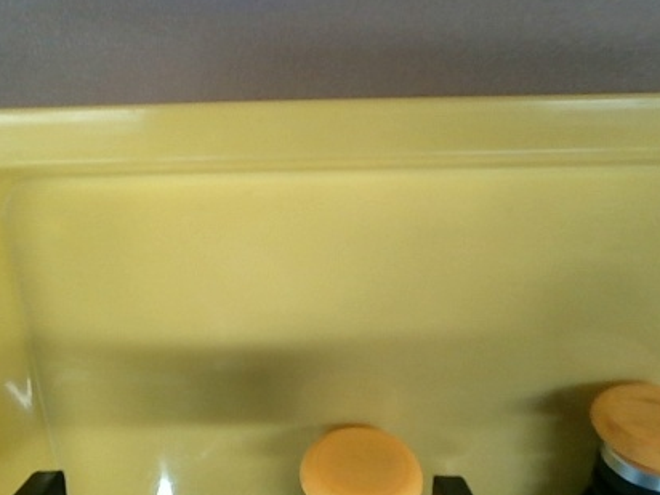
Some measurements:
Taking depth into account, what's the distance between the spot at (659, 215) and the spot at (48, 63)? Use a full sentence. Between the spot at (659, 215) and the spot at (48, 63), the distance is 183 mm.
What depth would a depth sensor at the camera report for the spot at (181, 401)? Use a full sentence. The camera is separated from the spot at (181, 401) by 206 mm.
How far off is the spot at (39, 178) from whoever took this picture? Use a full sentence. The z-distance from the camera to the spot at (39, 178) is 174 mm.
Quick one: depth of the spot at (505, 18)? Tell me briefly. The camera depth at the spot at (505, 18) is 170 mm.
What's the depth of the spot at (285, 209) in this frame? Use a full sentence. Relative to the camera, the spot at (285, 209) sits at a depth of 184 mm.
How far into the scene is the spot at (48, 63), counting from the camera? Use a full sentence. The camera is separated from the spot at (48, 63) by 166 mm.
